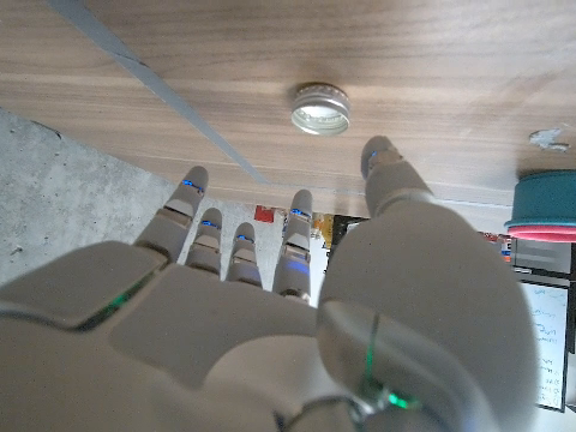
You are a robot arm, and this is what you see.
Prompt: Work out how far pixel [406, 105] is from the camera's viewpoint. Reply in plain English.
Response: Depth: 16.8 cm.

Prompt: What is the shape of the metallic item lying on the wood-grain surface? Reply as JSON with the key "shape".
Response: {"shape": "round"}

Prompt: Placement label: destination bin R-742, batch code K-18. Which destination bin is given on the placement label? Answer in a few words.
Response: Bin R-742

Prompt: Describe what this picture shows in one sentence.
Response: A pale robotic hand with small blue and green lights reaches towards a metallic cap lying on a wood-grain surface, with a grey floor beyond.

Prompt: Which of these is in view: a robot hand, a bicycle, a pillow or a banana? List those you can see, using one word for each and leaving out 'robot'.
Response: Hand

